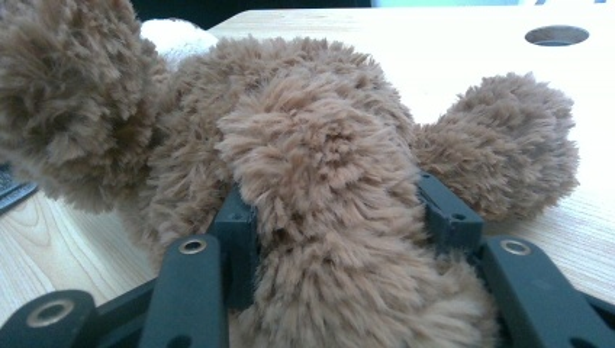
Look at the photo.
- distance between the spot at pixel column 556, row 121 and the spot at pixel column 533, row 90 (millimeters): 17
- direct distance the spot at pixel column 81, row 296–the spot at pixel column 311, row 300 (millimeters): 44
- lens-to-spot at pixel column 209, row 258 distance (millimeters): 64
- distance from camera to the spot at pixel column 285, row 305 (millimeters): 71
